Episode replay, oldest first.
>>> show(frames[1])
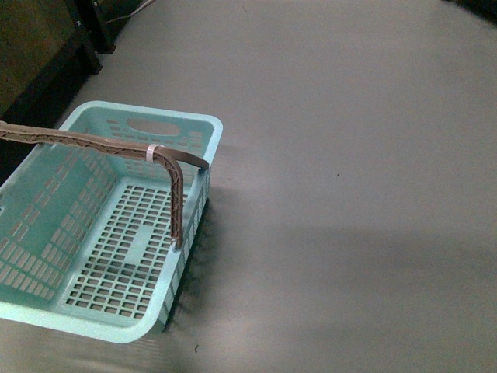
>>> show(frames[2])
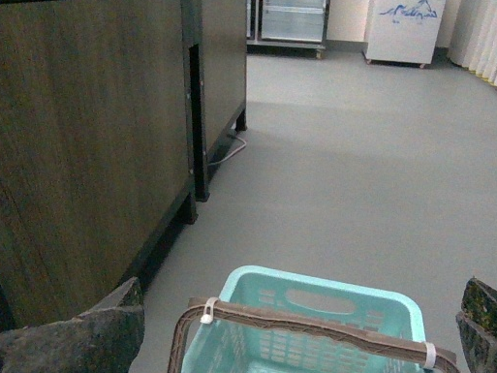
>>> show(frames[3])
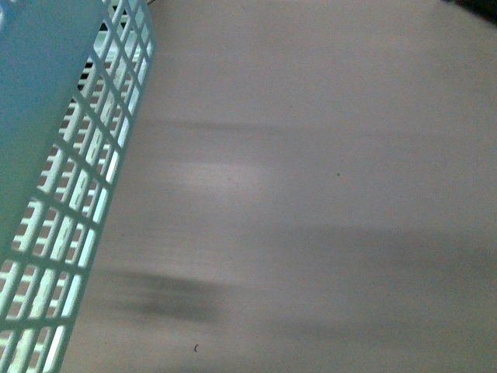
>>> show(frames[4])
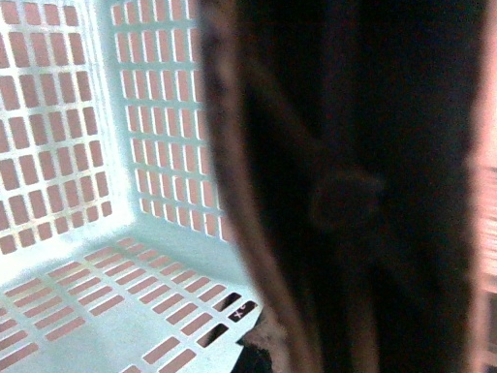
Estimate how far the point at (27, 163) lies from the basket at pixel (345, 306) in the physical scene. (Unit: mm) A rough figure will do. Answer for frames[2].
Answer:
482 mm.
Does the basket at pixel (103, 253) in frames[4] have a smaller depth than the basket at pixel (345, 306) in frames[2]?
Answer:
Yep.
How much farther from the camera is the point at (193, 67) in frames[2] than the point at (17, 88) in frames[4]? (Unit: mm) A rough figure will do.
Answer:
720 mm.
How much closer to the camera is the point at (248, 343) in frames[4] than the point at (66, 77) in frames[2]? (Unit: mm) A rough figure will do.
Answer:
422 mm.
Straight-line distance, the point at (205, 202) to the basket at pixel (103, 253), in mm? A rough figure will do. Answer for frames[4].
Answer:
96 mm.
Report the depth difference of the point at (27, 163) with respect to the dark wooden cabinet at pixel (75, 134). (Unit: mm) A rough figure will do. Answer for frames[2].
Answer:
-91 mm.
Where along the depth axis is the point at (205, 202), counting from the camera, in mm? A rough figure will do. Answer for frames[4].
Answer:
299 mm.
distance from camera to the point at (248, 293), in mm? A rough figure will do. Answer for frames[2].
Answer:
614 mm.
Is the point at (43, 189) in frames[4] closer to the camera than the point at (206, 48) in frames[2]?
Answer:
Yep.
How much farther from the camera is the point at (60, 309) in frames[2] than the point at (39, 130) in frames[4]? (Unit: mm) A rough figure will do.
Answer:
218 mm.
